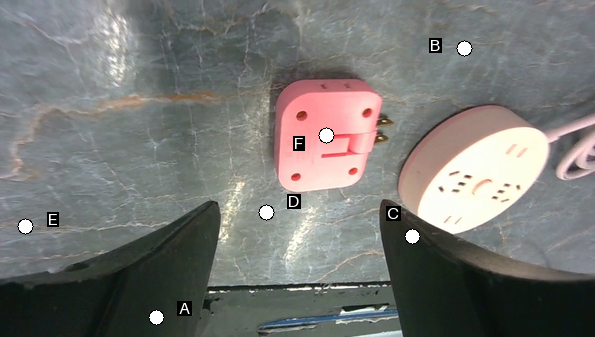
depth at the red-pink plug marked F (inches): 6.5
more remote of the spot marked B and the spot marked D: spot marked D
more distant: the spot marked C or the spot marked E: spot marked E
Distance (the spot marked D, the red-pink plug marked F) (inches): 3.1
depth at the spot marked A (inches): 3.3
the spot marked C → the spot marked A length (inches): 3.3
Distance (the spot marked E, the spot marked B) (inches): 10.5
